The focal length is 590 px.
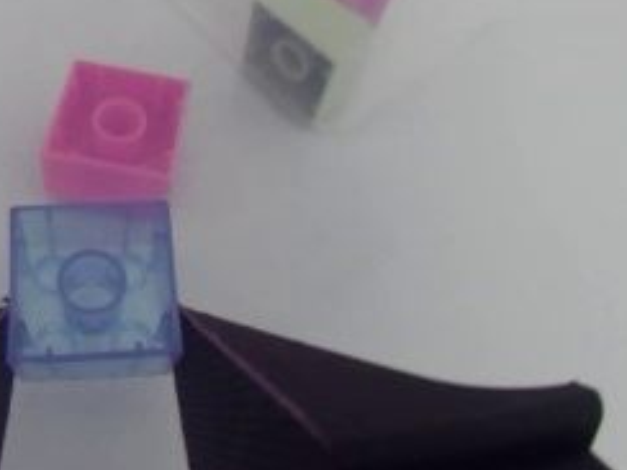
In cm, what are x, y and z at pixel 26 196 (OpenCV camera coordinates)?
(-7.4, -0.9, 13.9)

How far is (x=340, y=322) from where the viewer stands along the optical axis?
6.02 inches

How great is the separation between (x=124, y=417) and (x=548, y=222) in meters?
0.15

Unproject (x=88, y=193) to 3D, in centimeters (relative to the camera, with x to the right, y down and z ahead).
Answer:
(-5.5, -1.0, 13.5)

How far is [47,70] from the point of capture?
0.522 ft

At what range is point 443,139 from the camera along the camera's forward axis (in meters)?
0.20

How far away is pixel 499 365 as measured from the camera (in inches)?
6.43

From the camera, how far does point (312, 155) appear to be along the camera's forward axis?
0.17m

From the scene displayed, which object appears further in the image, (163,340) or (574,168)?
(574,168)

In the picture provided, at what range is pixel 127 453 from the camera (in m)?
0.12

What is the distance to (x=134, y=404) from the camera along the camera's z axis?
4.95 inches

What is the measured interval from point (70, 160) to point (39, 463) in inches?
2.76

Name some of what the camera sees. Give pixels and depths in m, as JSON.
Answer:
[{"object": "translucent blue brick", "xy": [93, 288], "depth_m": 0.095}]

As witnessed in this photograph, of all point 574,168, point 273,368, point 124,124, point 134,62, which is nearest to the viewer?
point 273,368

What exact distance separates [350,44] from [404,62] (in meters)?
0.06

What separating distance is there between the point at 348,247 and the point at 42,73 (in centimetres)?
10.5

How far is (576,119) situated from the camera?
231 millimetres

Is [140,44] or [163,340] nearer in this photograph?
[163,340]
